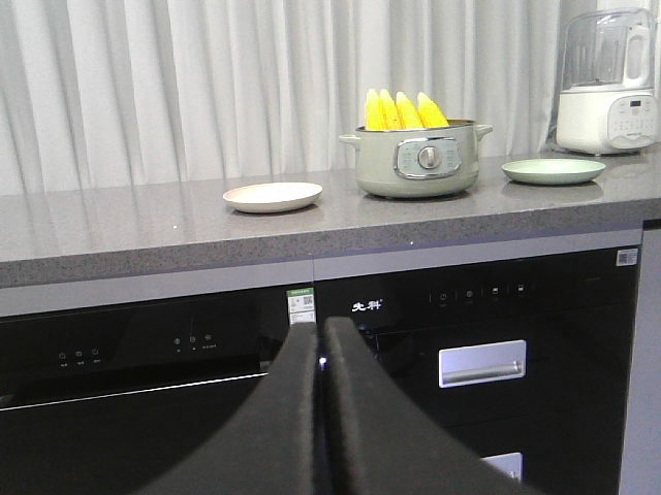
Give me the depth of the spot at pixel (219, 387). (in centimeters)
84.5
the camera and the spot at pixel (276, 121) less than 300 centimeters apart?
Yes.
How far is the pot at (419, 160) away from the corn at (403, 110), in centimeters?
22.1
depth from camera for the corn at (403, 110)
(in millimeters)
1096
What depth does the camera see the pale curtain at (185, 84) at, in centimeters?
132.8
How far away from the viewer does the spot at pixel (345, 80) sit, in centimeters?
138.5
